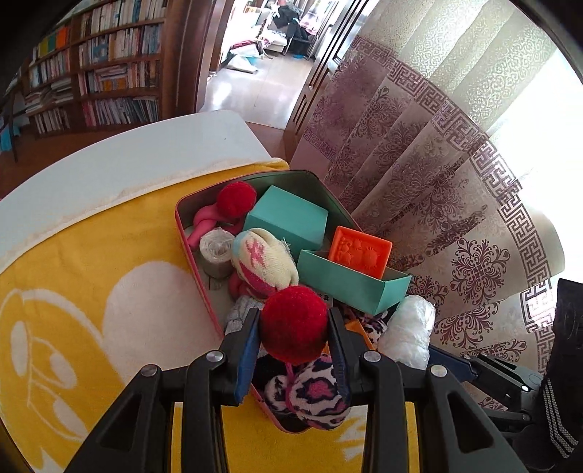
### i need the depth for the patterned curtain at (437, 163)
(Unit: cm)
~24.3 cm

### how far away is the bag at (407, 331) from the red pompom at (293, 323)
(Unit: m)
~0.085 m

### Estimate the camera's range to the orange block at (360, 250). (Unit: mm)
~194 mm

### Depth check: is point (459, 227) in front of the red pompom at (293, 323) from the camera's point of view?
No

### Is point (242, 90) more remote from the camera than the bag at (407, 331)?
Yes

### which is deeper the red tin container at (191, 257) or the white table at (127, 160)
The white table

